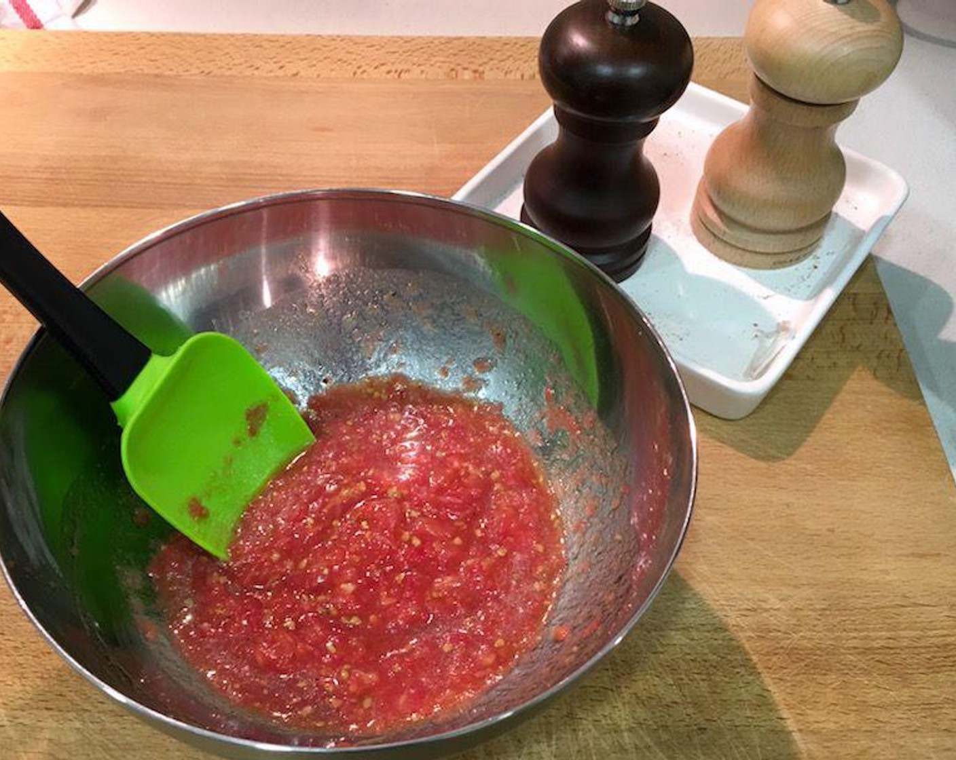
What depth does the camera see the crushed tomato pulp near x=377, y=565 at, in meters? about 0.539 meters
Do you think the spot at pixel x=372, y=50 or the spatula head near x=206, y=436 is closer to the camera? the spatula head near x=206, y=436
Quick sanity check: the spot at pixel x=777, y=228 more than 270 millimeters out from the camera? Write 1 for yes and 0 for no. 1
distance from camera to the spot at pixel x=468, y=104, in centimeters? about 70.2 centimeters
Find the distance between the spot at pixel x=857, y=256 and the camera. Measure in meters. about 0.629 meters
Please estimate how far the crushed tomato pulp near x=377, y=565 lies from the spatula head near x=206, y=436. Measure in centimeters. about 7.9 centimeters
